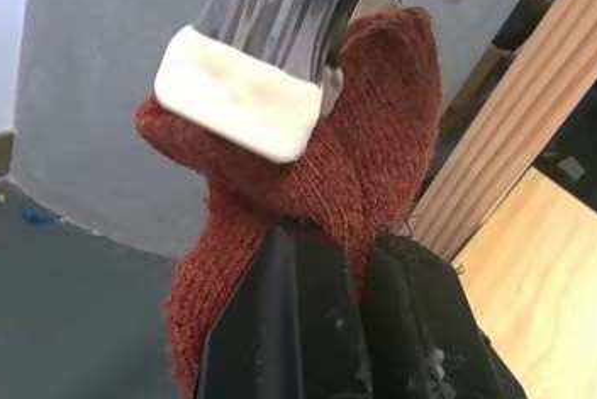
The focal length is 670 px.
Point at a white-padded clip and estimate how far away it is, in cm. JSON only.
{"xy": [243, 99], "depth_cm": 7.9}
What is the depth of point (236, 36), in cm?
7.8
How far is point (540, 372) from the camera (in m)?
0.351
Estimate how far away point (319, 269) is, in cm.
7.6
